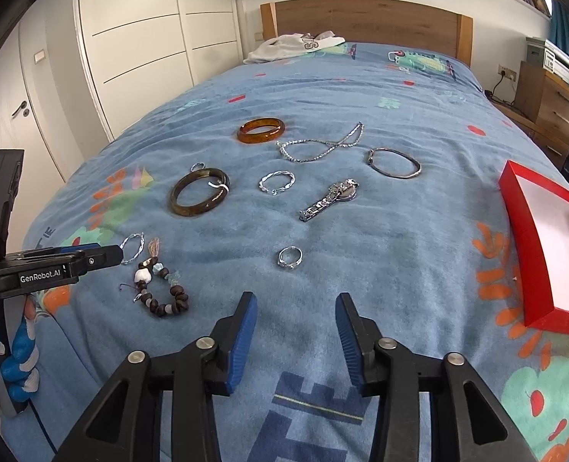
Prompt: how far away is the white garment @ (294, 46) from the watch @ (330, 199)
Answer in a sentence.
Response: The distance of the watch @ (330, 199) from the white garment @ (294, 46) is about 139.1 centimeters.

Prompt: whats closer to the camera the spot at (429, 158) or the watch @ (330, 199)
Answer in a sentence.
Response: Of the spot at (429, 158) and the watch @ (330, 199), the lower depth value goes to the watch @ (330, 199).

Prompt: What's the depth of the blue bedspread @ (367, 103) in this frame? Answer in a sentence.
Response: The camera depth at the blue bedspread @ (367, 103) is 41.6 centimeters.

